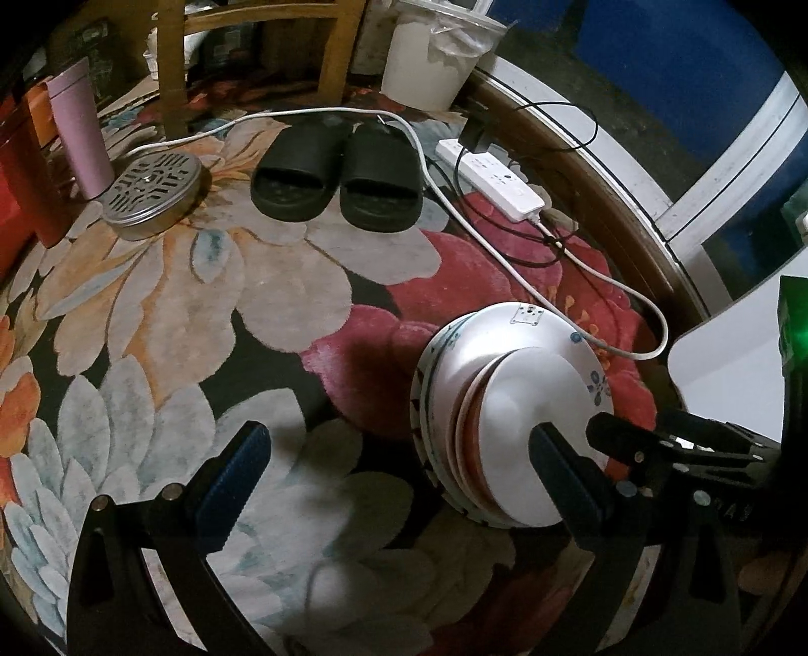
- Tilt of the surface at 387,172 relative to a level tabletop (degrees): 12
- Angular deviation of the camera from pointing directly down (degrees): 31
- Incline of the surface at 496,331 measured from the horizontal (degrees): 40
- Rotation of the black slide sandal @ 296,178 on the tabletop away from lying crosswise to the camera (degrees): 89
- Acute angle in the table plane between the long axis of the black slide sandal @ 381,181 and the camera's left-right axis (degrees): 85
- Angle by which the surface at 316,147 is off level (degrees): 14
